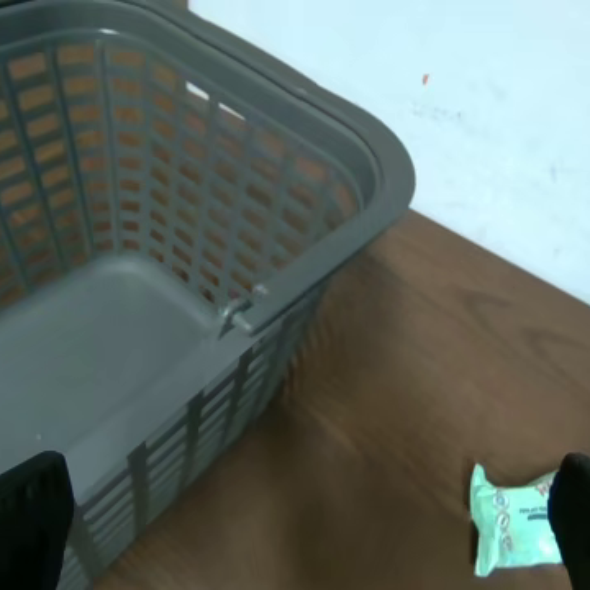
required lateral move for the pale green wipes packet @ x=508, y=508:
right
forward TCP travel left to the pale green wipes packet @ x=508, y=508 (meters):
0.241
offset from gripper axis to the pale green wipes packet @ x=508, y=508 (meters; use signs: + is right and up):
[0.165, -0.274]
